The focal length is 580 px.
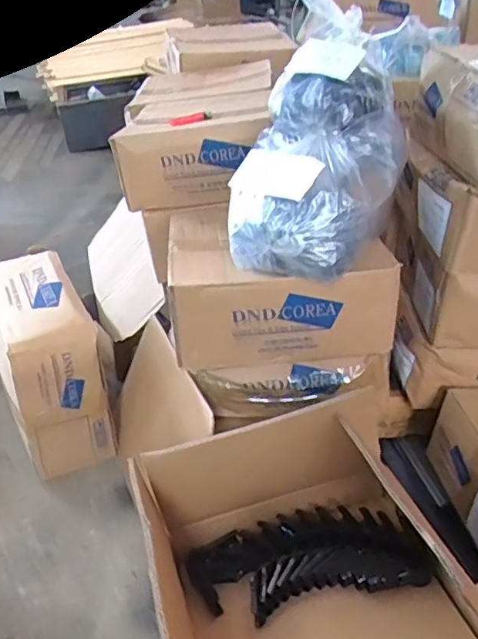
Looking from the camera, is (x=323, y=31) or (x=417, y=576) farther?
(x=323, y=31)

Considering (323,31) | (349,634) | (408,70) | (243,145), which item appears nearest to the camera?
(349,634)

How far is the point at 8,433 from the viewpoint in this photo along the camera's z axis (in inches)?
44.43

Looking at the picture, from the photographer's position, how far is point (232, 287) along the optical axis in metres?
0.792

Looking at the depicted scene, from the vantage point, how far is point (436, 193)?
0.840 m

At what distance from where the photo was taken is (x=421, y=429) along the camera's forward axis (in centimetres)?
101.3

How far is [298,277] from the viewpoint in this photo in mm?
789

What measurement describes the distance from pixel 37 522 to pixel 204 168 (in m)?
0.656

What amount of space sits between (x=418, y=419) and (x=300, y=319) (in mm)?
341

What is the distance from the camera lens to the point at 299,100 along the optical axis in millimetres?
823

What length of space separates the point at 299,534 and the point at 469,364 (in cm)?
39.4

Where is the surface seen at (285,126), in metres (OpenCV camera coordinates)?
(0.068, -0.283, 0.854)

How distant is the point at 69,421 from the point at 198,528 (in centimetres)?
31.3

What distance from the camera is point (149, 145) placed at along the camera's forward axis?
3.311 feet

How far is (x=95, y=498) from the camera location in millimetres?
997

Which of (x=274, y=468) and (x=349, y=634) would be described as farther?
(x=274, y=468)

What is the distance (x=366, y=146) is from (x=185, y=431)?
1.593 feet

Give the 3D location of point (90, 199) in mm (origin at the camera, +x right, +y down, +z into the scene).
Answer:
(-601, -485, 2364)

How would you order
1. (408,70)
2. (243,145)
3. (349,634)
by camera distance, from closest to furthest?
(349,634)
(243,145)
(408,70)

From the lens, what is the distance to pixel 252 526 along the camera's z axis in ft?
2.642

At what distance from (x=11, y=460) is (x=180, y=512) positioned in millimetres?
453

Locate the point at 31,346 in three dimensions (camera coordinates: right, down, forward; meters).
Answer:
(-0.317, 0.041, 0.896)
